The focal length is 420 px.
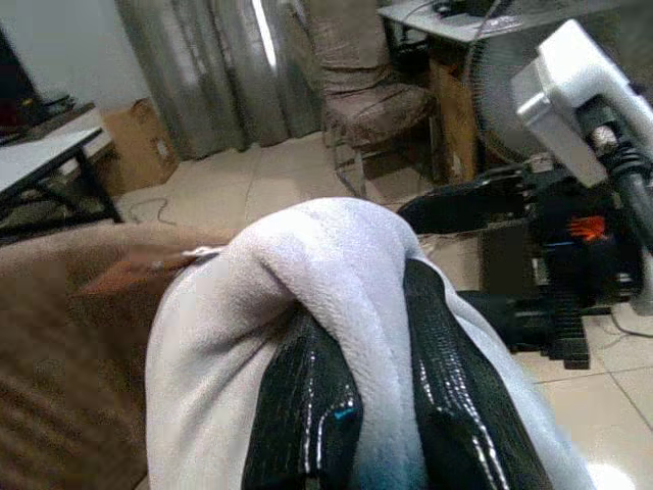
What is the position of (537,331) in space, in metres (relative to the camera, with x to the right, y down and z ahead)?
(0.084, 0.035, 0.169)

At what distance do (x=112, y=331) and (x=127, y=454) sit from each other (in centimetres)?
17.7

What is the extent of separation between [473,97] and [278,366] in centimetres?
99.7

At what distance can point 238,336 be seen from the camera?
0.092m

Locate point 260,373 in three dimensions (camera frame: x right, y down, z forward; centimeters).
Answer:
(-1.5, 2.7, 8.9)

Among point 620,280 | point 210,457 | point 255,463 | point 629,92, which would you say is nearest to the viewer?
point 255,463

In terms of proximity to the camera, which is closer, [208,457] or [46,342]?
[208,457]

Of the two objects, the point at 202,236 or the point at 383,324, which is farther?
the point at 202,236

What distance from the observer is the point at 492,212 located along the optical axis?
20.0 centimetres

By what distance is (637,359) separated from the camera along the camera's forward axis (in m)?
0.952

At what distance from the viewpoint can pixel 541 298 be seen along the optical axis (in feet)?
0.574

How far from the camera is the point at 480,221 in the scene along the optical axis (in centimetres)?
20.3

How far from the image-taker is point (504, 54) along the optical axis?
882 millimetres

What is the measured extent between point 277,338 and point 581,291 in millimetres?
141

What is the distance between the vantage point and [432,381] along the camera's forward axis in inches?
2.39

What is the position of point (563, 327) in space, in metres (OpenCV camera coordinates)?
(0.092, 0.032, 0.164)

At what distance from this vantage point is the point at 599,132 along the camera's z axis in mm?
124

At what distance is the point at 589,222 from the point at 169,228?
1.853 feet

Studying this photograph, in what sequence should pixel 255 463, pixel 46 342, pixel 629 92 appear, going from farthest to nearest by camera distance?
pixel 46 342 > pixel 629 92 > pixel 255 463

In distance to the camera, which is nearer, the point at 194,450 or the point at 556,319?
the point at 194,450

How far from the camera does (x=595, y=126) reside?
0.125 metres

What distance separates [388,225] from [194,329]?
52 mm

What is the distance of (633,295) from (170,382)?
167 mm
